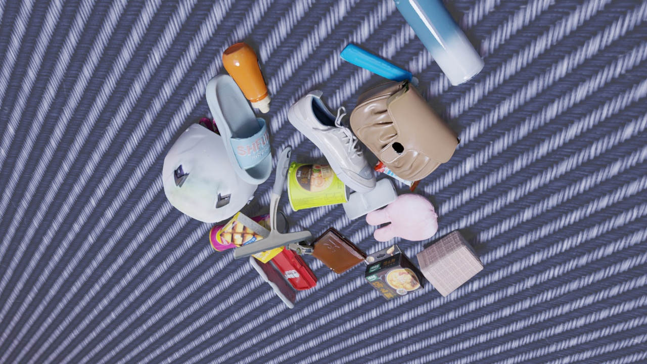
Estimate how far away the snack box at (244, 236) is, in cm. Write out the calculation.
Opposite edges: (227, 223), (278, 253)
Physical size parallel to the image plane ≈ 14.6 cm
Size in the image = √((278 − 227)² + (253 − 223)²) = 59 px
Focal length ≈ 460 px
Distance = focal length × physical size ÷ size in the image = 460 × 14.6 ÷ 59 = 113.8 cm
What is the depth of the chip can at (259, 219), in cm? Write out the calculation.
Opposite edges: (209, 240), (288, 220)
Physical size parallel to the image plane ≈ 20.9 cm
Size in the image = √((288 − 209)² + (240 − 220)²) = 81 px
Distance = focal length × physical size ÷ size in the image = 460 × 20.9 ÷ 81 = 118.7 cm
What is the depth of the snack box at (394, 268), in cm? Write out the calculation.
Opposite edges: (372, 253), (409, 293)
Physical size parallel to the image plane ≈ 13.5 cm
Size in the image = √((409 − 372)² + (293 − 253)²) = 54 px
Distance = focal length × physical size ÷ size in the image = 460 × 13.5 ÷ 54 = 115.0 cm
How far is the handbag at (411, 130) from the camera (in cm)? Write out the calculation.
Opposite edges: (367, 90), (435, 169)
Physical size parallel to the image plane ≈ 19.9 cm
Size in the image = √((435 − 367)² + (169 − 90)²) = 104 px
Distance = focal length × physical size ÷ size in the image = 460 × 19.9 ÷ 104 = 88.0 cm
